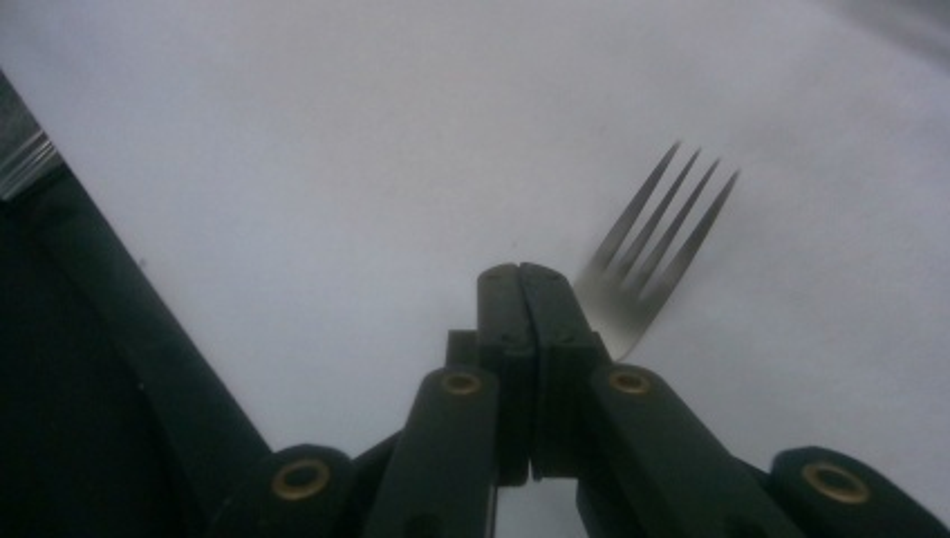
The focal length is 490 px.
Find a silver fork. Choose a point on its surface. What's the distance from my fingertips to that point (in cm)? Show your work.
Where the fingertips would meet: at (513, 297), depth ≈ 11.2 cm
Silver fork: at (621, 288), depth ≈ 14.3 cm
Ahead = object depth - fingertip depth = 14.3 - 11.2 = 3.1 cm
Right of the fingertips ≈ 3.4 cm
Down from the fingertips ≈ -0.1 cm
Total distance = sqrt(ahead^2 + right^2 + down^2) = sqrt(3.1^2 + 3.4^2 + (-0.1)^2) = 4.6 cm
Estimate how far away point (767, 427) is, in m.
0.126
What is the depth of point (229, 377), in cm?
15.8
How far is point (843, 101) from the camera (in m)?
0.147
